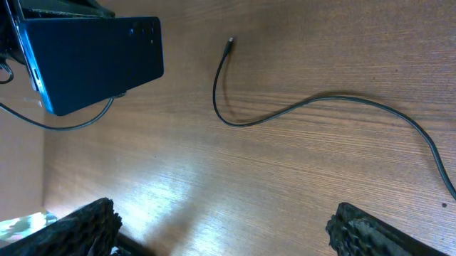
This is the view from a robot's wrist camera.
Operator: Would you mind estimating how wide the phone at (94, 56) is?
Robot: Roughly 7.6 centimetres
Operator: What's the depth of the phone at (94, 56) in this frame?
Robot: Roughly 21.2 centimetres
